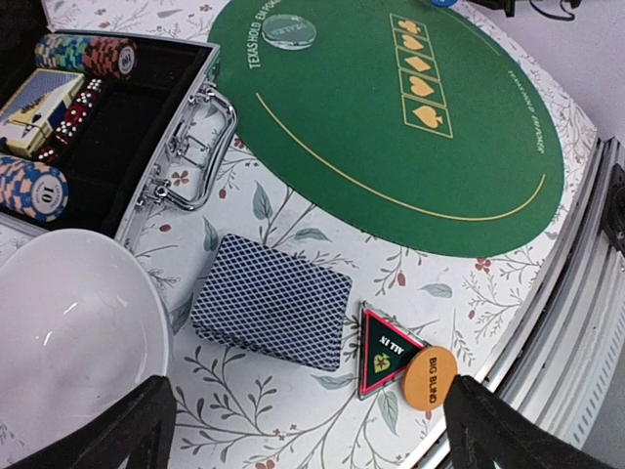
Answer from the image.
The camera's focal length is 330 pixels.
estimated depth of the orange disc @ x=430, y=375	8.1 in
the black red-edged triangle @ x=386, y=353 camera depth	8.4 in
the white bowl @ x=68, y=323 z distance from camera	6.4 in
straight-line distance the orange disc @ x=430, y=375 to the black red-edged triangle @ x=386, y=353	1.4 in
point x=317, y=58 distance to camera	12.6 in
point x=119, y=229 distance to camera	7.1 in
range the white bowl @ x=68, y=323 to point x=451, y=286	10.9 in
